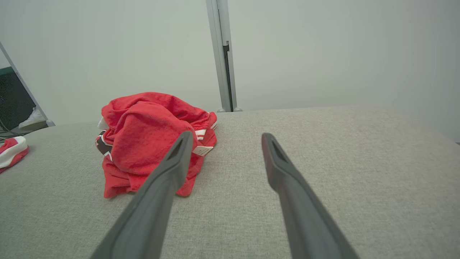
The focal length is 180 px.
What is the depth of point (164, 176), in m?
0.07
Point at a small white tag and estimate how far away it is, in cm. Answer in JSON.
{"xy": [202, 149], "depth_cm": 23.9}
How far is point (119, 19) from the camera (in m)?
0.60
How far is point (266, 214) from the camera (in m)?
0.19
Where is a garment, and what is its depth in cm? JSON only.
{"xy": [147, 117], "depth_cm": 19.2}
